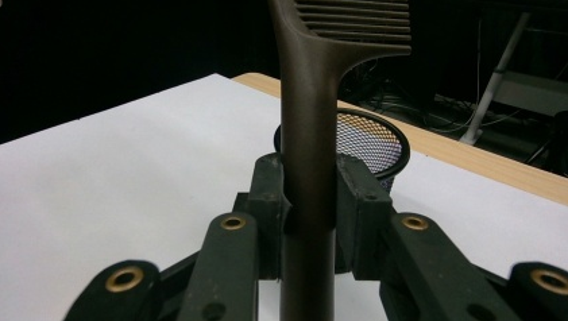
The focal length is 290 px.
The real-world distance between pixel (402,229) and pixel (437,58) is approximately 1.63 metres.
Depth comparison of pixel (494,27) and pixel (89,162): the farther is pixel (494,27).
Pixel (475,43) lies at a distance from pixel (89,162) of about 1.83 metres.
Ranking pixel (24,211) and pixel (475,43) by depth, the farther comes out as pixel (475,43).
Judging by eye, pixel (547,112) is 1.28 metres from the camera.
Measured from the camera, pixel (402,229) is 0.06 metres away.
